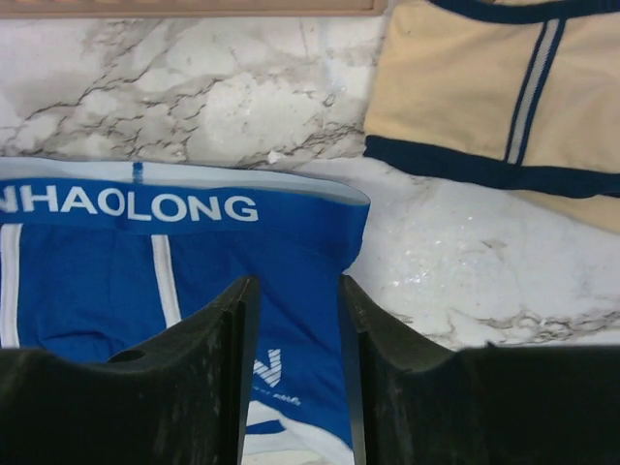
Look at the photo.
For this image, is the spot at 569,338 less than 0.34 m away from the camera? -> Yep.
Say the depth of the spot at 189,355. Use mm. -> The z-distance from the camera to the spot at 189,355 is 73 mm.
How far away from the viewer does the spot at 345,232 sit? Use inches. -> The spot at 345,232 sits 8.2 in from the camera.
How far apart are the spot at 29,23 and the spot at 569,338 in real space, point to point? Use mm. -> A string stretched from the spot at 29,23 to the spot at 569,338 would measure 366 mm.
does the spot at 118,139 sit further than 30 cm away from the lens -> Nope.
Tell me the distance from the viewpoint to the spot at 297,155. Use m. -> Relative to the camera, the spot at 297,155 sits at a depth of 0.216 m.
